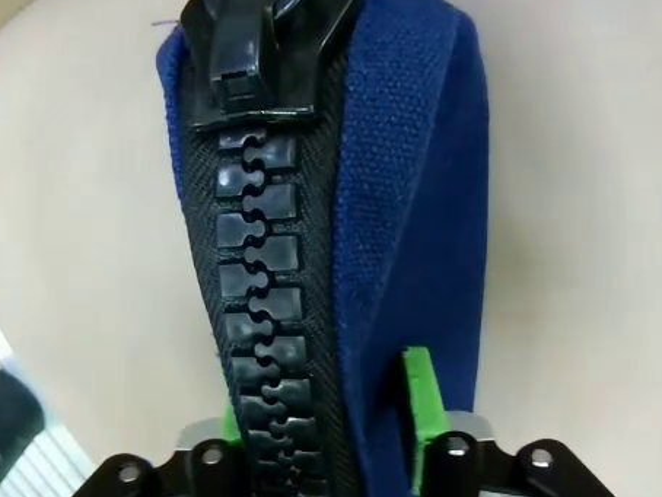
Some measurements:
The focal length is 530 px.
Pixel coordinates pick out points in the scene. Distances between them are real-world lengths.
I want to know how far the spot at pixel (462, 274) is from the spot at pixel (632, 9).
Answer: ~4.0 inches
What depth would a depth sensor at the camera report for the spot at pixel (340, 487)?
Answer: ~3.9 inches
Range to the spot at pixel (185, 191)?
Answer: ~3.5 inches
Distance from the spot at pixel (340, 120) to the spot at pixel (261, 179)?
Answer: ~0.7 inches
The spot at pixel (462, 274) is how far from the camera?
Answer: ~5.8 inches
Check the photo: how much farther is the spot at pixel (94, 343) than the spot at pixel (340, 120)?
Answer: ~4.7 inches
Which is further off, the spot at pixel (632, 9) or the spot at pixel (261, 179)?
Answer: the spot at pixel (632, 9)
